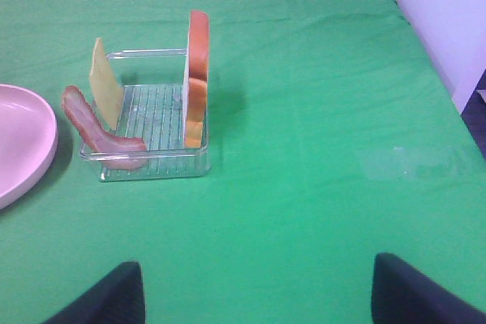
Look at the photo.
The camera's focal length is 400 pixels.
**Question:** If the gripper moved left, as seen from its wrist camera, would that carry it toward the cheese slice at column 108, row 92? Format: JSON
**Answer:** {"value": "yes"}

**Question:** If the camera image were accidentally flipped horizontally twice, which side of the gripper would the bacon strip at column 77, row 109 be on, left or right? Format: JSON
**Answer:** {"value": "left"}

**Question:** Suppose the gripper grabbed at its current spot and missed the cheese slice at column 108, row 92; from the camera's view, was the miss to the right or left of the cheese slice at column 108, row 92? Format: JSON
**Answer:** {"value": "right"}

